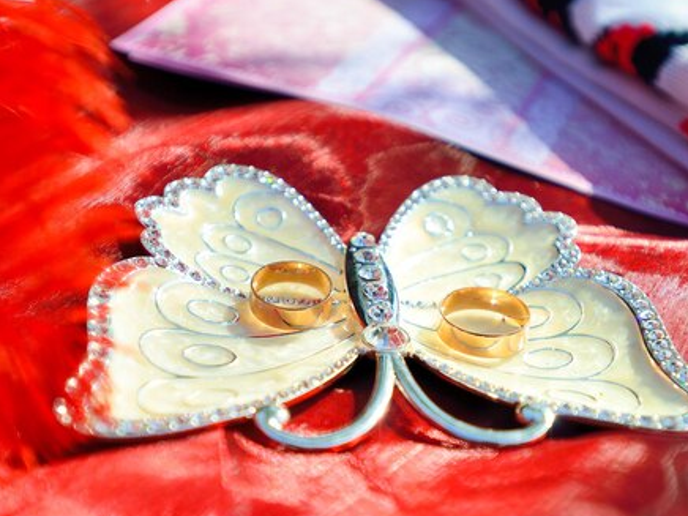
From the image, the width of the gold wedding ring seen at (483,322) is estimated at 0.02 m.
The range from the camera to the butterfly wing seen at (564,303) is 0.37 m.
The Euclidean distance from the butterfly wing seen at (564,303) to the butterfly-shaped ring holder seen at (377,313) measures 0.05 m.
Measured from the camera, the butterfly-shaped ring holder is 0.35 m away.
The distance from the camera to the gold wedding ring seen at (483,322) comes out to 0.36 m.
